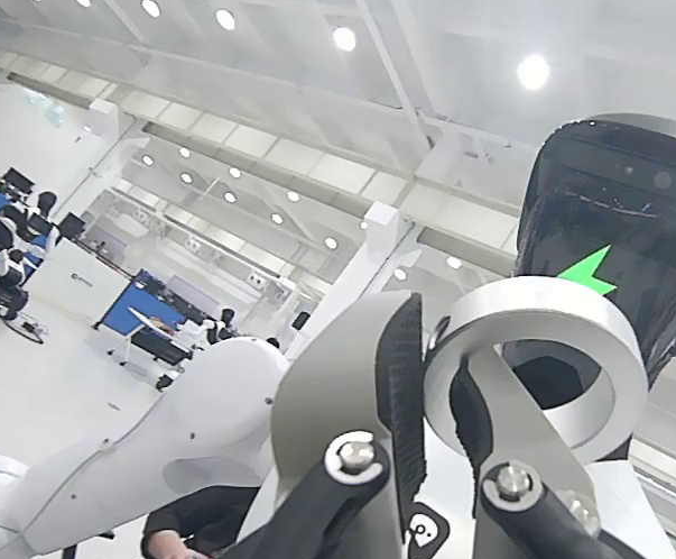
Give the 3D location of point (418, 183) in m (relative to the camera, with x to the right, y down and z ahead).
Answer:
(0.964, -1.137, 6.482)

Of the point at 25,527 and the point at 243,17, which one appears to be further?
the point at 243,17

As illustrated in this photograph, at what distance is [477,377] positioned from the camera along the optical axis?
4.56 inches

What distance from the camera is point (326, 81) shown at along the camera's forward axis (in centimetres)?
632.2

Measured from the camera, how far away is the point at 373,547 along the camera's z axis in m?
0.087

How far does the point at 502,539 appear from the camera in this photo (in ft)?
0.266

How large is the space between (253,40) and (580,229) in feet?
21.809

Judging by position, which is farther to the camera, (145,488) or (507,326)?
(145,488)

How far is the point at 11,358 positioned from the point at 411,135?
4.335 metres

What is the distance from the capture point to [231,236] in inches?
295.95

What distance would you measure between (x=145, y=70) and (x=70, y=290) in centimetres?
318.6

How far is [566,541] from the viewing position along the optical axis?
0.073m

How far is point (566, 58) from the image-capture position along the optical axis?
407.1cm

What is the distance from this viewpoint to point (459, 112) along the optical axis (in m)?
5.351

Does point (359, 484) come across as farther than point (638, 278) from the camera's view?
No

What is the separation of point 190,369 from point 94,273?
6592 mm

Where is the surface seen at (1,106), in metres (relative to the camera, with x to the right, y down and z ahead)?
(-3.979, -2.040, 7.230)

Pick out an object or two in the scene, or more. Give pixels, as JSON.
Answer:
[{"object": "big metal ring", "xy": [545, 300]}]
